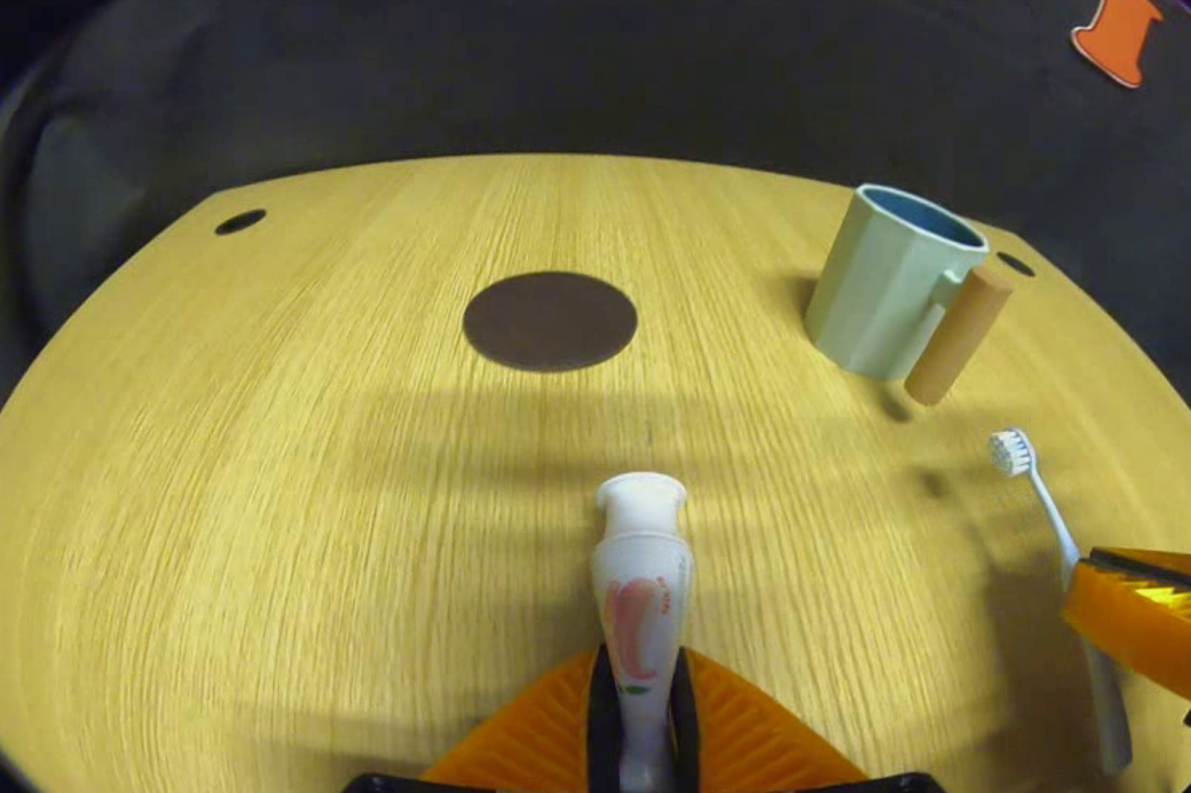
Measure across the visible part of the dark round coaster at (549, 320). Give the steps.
Physical size ≈ 9.8 cm
Edges: (463, 321), (638, 321)
Apparent size = 638 − 463 = 175 px
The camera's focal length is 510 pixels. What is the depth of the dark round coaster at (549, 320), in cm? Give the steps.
Depth = focal length × physical size / apparent size = 510 × 9.8 / 175 = 28.6 cm
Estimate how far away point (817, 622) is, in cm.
17.2
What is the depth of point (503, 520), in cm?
18.8
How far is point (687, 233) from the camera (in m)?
0.367
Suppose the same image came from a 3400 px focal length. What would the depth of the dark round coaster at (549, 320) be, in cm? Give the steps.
Depth = focal length × physical size / apparent size = 3400 × 9.8 / 175 = 190.4 cm
